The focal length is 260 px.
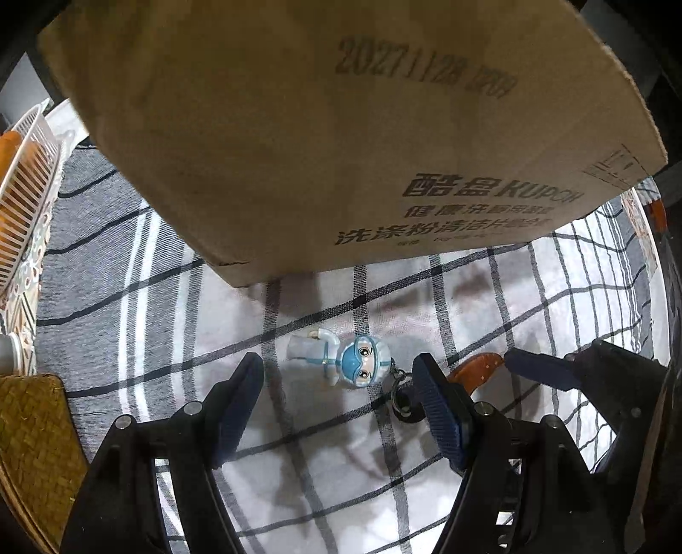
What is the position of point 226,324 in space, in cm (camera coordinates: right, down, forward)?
(-6.2, 1.9, 13.6)

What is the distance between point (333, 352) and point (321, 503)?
0.326 ft

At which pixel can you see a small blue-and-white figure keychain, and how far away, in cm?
(341, 361), 11.9 cm

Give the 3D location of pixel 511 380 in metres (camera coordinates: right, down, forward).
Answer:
(0.125, 0.066, 0.151)

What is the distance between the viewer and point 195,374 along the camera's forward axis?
127 millimetres

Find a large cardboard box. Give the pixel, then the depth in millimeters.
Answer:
(341, 127), 41 millimeters

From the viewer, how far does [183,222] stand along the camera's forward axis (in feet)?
0.196

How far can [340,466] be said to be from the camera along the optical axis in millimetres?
127

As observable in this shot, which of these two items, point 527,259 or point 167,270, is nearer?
point 167,270

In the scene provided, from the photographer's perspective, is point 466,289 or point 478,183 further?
point 466,289

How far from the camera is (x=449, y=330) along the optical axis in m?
0.153

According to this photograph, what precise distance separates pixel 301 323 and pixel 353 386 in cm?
4.5

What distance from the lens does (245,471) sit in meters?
0.118

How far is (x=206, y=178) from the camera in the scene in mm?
45

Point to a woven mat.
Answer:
[30, 442]

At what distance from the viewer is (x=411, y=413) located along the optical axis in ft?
0.436

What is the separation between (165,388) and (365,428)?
0.393 ft

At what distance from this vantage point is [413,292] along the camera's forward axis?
154 mm

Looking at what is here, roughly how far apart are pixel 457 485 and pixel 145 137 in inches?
8.75

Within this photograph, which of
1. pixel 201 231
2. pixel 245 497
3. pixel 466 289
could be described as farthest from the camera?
pixel 466 289
